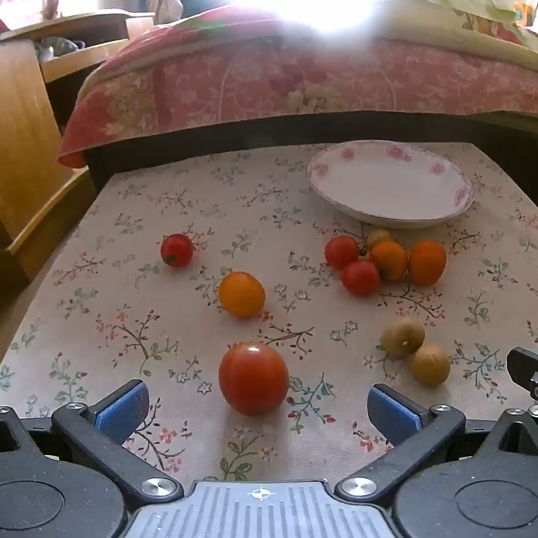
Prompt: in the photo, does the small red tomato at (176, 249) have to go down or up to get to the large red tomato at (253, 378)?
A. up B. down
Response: B.

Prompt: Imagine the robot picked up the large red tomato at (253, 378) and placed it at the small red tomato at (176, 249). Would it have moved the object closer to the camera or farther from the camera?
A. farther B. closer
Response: A.

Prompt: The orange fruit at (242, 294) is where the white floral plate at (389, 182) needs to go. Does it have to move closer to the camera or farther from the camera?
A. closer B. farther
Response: A.

